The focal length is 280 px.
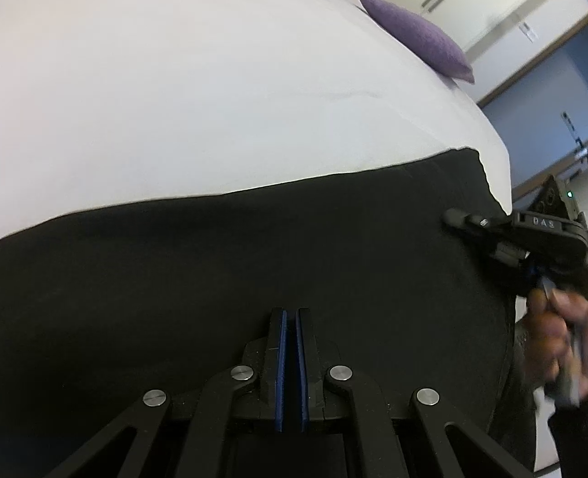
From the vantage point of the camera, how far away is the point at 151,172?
0.466 feet

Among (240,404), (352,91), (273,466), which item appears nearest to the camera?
(240,404)

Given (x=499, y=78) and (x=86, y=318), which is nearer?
(x=86, y=318)

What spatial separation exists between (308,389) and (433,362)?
140mm

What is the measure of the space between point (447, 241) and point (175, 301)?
222mm

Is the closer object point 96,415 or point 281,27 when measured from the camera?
point 96,415

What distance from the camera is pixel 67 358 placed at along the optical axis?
8.8 cm

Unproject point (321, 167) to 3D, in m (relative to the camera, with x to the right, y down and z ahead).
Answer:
(0.021, -0.055, 0.212)

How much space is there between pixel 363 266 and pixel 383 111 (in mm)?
251

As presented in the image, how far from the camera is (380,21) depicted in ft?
2.285

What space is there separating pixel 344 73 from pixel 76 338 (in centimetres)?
39.3

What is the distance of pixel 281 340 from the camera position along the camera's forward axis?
108 millimetres

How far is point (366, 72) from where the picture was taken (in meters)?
0.374

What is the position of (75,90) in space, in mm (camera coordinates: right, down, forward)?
(-158, -111, 137)

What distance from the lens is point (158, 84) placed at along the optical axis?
173mm

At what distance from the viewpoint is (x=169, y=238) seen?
5.22 inches

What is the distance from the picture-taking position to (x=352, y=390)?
74 mm

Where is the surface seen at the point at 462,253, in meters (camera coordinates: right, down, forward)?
(0.156, 0.012, 0.225)

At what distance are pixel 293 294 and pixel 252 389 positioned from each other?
0.072 metres

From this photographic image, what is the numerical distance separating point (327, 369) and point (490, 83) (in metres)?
2.724

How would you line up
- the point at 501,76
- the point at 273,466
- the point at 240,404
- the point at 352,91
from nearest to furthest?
the point at 240,404, the point at 273,466, the point at 352,91, the point at 501,76

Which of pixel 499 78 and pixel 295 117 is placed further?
pixel 499 78

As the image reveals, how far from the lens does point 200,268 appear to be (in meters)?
0.134
